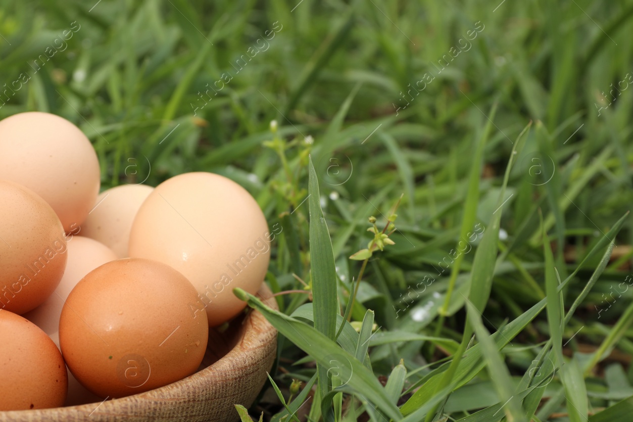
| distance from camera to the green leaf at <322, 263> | 9.7 in |
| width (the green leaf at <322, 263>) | 0.3 in |
